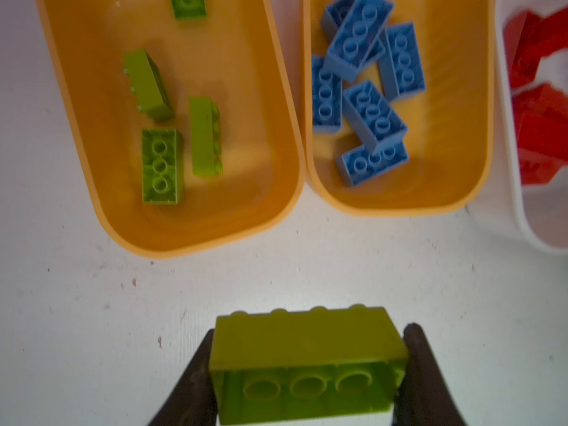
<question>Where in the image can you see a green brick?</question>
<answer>307,368</answer>
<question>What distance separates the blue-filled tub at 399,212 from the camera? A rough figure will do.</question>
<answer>About 21 cm</answer>
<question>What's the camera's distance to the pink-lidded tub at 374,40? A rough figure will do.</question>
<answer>No pink-lidded tub visible</answer>
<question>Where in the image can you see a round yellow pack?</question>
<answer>Round yellow pack not visible</answer>
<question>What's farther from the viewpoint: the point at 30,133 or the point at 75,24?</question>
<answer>The point at 30,133</answer>
